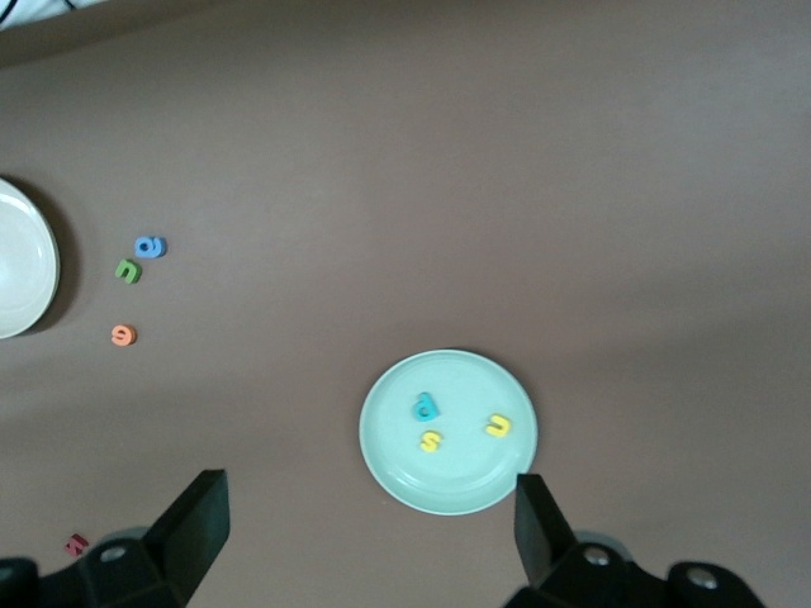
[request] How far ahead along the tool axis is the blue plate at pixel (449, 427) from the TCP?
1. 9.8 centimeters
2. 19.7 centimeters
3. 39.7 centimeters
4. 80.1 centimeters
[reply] 3
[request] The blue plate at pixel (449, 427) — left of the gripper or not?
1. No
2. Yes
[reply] 1
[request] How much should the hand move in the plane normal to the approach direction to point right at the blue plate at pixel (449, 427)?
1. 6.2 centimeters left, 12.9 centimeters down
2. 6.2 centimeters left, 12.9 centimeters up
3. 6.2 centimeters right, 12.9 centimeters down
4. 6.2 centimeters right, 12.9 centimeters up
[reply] 3
